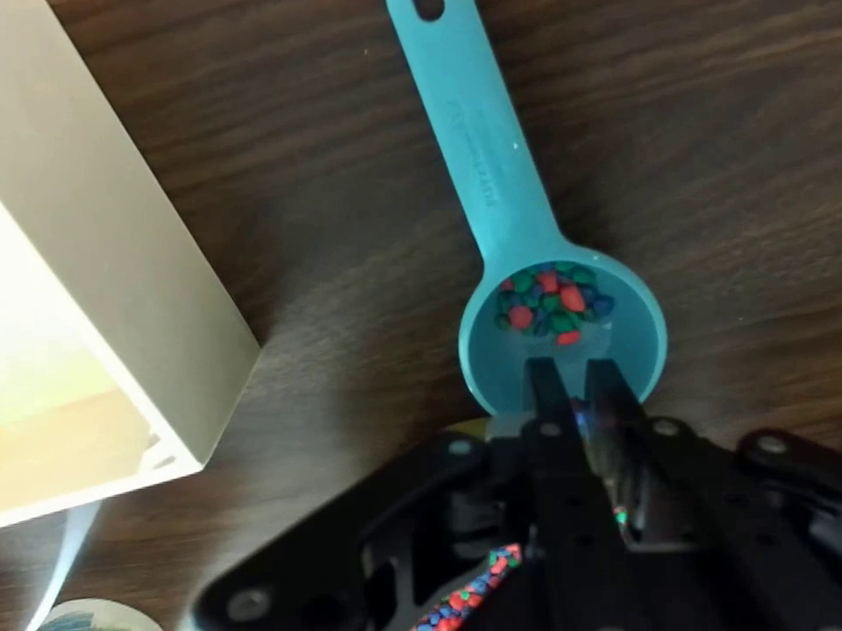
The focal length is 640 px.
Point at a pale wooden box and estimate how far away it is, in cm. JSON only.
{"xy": [39, 248], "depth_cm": 14.7}
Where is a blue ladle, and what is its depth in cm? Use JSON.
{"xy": [445, 42], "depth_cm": 16.5}
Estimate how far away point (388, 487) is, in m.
0.108
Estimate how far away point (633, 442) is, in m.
0.128
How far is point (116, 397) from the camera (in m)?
0.233
